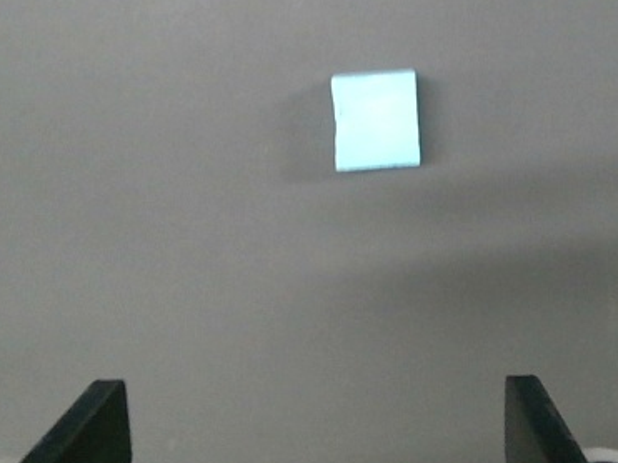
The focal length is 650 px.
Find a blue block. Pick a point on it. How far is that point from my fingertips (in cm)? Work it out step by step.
Where the fingertips would meet: pixel (319, 419), depth ≈ 16.4 cm
Blue block: pixel (375, 105), depth ≈ 43.7 cm
Forward = object depth − fingertip depth = 43.7 − 16.4 = 27.3 cm
Right of the fingertips ≈ 2.1 cm
Down from the fingertips ≈ -10.9 cm
Distance = √(forward² + right² + down²) = √(27.3² + 2.1² + (-10.9)²) = 29.5 cm
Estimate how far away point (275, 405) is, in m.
0.541
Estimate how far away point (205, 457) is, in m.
0.551
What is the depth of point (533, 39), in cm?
48.1
